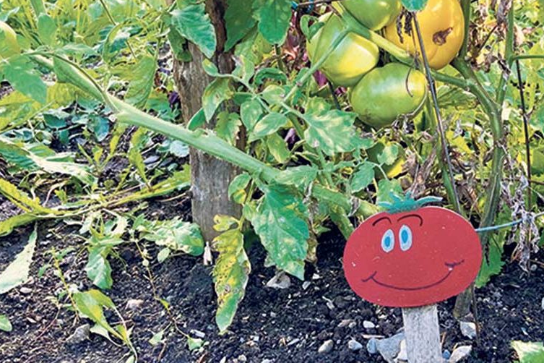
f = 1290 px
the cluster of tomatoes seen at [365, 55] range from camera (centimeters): 116.5
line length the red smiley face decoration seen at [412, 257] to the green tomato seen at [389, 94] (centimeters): 16.0
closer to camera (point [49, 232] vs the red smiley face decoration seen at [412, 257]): red smiley face decoration seen at [412, 257]
